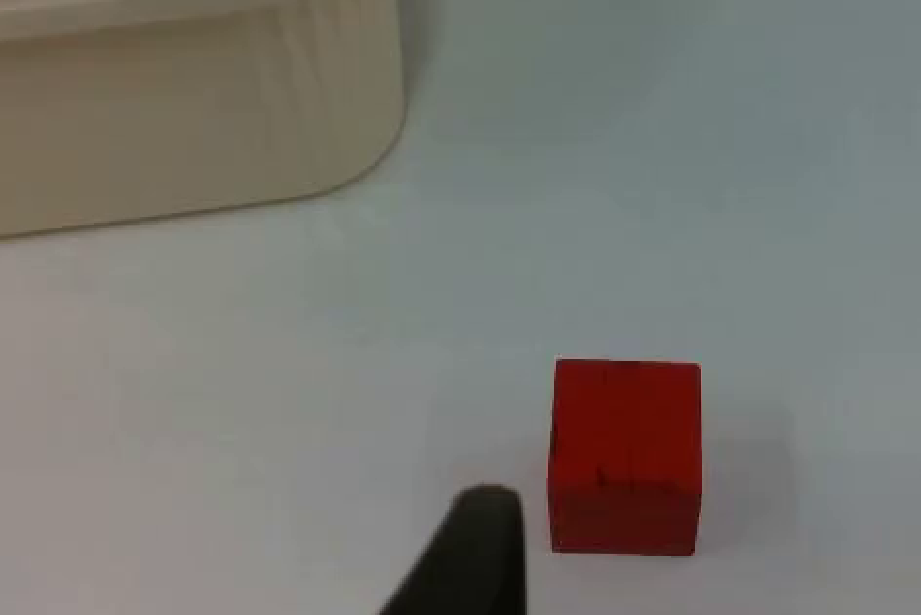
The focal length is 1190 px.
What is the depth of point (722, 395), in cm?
45.6
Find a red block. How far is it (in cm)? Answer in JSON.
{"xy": [627, 442], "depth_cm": 38.3}
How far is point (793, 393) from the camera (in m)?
0.456
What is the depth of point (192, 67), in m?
0.440
